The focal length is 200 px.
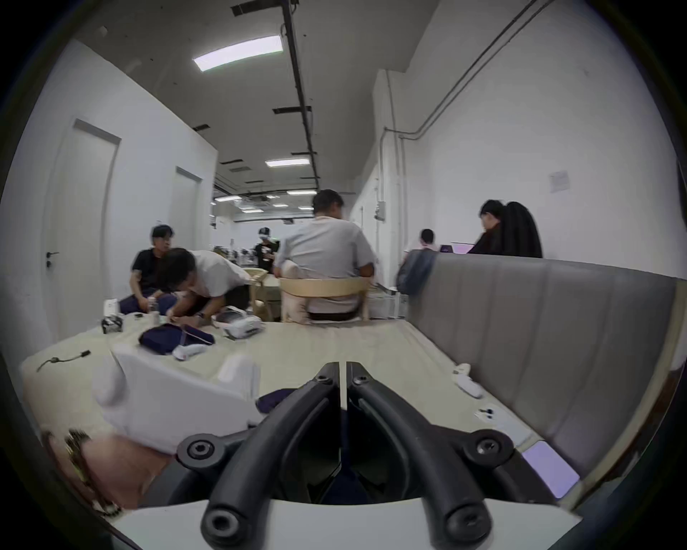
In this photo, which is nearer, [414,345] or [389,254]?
[414,345]

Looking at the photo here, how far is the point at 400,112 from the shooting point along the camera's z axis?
3352 mm

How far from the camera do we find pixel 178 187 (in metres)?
2.393

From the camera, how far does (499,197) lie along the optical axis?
1.623 metres

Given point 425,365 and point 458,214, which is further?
point 458,214

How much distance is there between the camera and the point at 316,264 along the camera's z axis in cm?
107.2

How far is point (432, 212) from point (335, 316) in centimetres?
300.0

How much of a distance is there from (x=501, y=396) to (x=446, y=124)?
3.508 metres

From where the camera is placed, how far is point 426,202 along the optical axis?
3471 mm

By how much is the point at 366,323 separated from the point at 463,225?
2178mm

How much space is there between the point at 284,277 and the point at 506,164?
230.2cm

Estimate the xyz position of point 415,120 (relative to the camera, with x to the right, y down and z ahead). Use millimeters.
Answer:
(1527, -3282, 3324)

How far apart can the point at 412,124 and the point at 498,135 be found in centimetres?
261.4

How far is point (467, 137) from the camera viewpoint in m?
1.938

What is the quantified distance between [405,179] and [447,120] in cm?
144.9

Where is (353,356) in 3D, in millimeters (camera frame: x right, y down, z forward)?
(37, 294, 704)

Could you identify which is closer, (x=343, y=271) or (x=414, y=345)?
(x=414, y=345)

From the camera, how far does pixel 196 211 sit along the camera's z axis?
2999mm

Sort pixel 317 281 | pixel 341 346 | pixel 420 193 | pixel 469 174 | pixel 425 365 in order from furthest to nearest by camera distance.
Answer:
pixel 420 193, pixel 469 174, pixel 317 281, pixel 341 346, pixel 425 365

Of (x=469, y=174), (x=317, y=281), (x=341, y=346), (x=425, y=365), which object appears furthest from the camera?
(x=469, y=174)

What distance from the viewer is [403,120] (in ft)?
11.087

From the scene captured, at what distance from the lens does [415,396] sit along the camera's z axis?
467 millimetres

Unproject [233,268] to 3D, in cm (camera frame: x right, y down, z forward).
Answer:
(-74.5, -4.9, 125.8)
